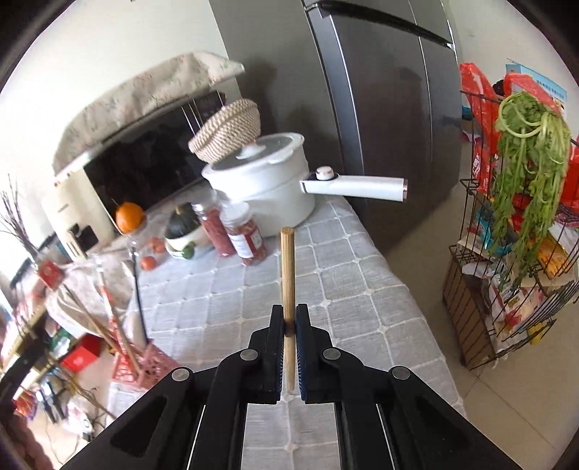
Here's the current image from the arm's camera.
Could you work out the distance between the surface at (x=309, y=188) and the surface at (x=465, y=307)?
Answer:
45.8 cm
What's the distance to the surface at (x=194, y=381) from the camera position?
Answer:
6.1 cm
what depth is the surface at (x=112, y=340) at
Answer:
22.9 cm
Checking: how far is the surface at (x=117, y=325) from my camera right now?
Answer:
21.7 cm
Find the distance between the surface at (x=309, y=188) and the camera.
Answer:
44.0 cm
